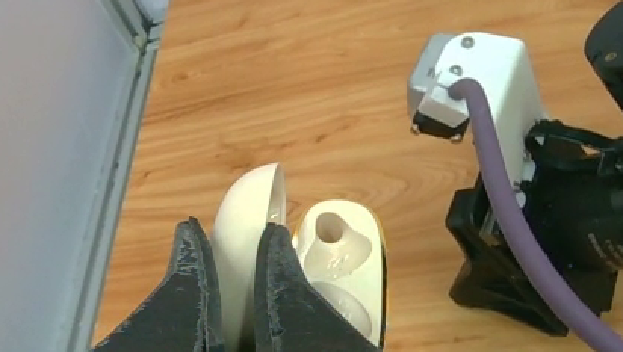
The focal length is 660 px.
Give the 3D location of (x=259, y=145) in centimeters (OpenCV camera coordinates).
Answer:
(-4.6, -2.6, 55.8)

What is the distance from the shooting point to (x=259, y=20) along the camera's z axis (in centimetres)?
66.9

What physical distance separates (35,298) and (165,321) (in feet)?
1.573

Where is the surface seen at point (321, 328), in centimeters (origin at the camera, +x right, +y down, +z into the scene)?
(0.1, 2.0, 8.9)

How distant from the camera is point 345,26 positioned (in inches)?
24.62

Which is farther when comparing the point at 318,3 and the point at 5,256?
the point at 318,3

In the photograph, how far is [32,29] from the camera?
0.567 meters

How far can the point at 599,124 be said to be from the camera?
0.483m

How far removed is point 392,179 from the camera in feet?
1.642

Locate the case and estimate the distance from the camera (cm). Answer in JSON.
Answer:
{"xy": [340, 263], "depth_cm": 16.1}

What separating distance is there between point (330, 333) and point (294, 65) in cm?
53.8

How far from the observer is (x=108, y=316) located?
1.633ft

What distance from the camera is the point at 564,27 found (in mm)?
550

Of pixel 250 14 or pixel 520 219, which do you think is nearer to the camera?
pixel 520 219

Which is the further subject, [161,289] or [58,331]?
[58,331]

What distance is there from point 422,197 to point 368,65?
0.153 metres

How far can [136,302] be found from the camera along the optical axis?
493mm

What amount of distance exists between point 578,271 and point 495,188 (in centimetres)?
8.8
